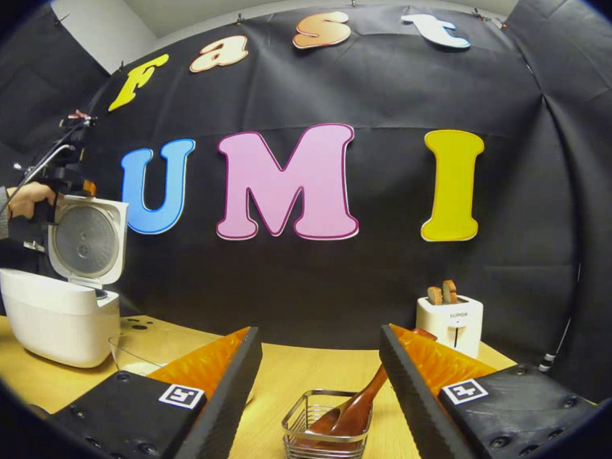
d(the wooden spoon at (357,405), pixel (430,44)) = 101.6 cm.
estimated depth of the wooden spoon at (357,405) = 17.4 cm.
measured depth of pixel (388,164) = 57.0 cm.
